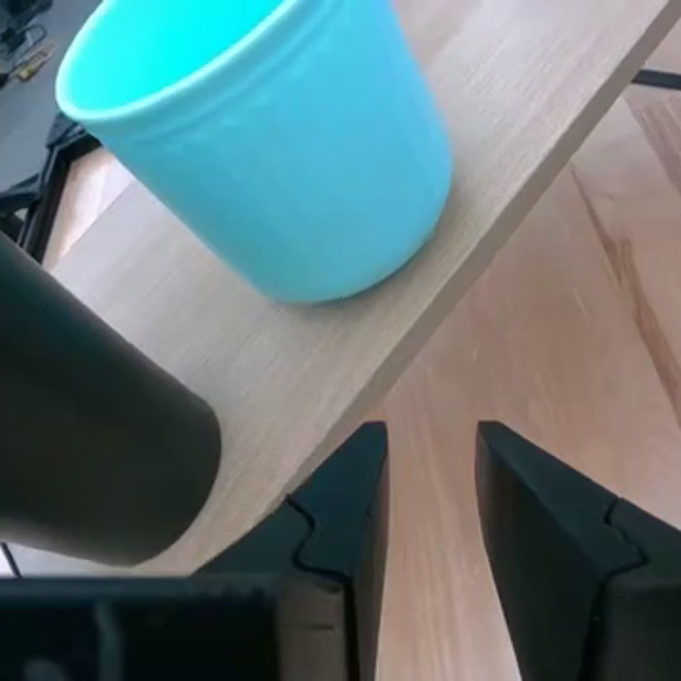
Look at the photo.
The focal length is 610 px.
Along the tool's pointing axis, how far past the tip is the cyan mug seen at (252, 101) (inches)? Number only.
1.7

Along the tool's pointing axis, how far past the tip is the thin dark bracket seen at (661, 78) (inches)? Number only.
12.9

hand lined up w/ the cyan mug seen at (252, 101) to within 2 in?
no

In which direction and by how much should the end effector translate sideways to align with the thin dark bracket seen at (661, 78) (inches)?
right 6.7

